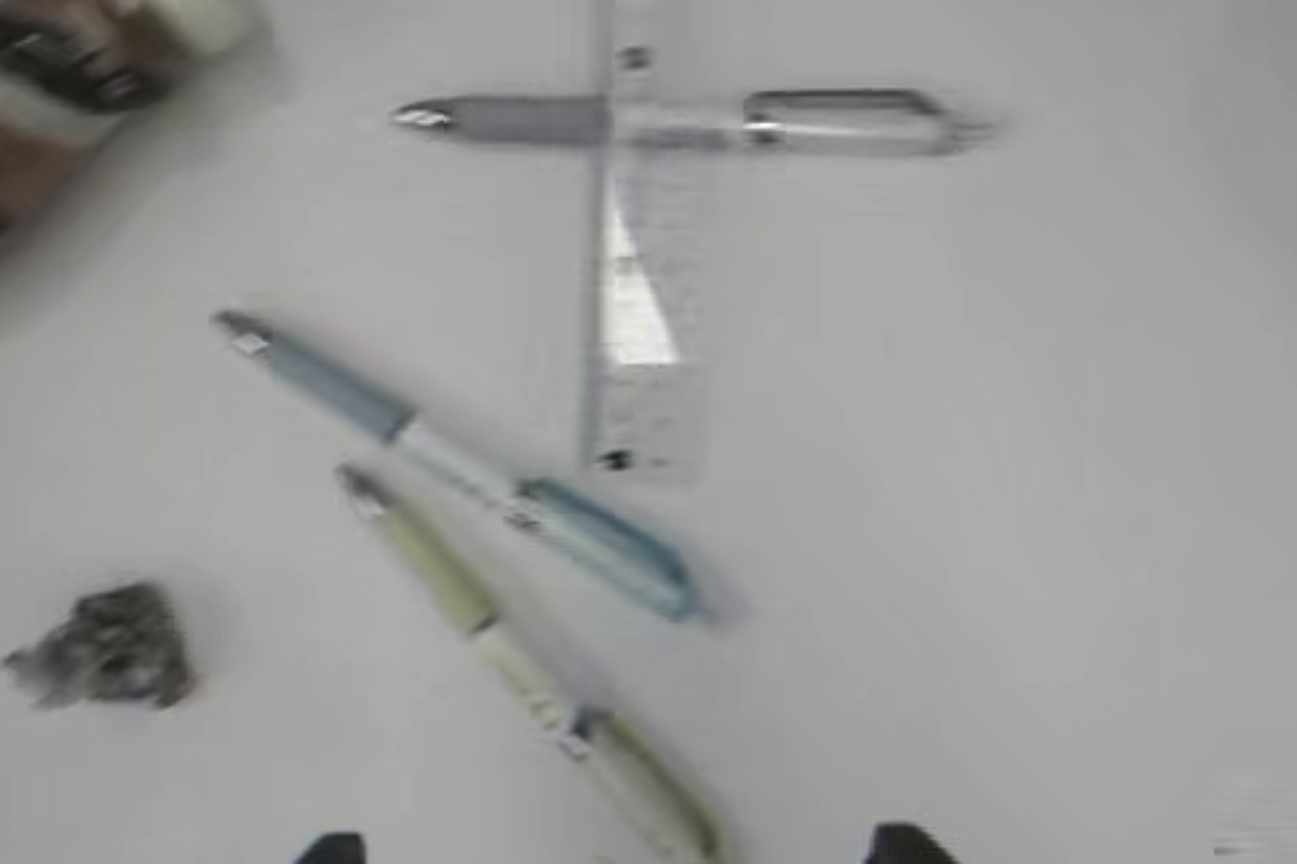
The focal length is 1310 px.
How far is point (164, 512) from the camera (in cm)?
34.3
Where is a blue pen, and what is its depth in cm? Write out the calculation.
Position in the image: (536, 506)
Opposite edges: (219, 314), (698, 601)
Span in the image = √((698 - 219)² + (601 - 314)²) = 558 px
Physical span ≈ 14.2 cm
Depth = focal length × physical span / span in the image = 1310 × 14.2 / 558 = 33.3 cm
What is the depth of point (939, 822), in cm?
33.4
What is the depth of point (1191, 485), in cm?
32.9
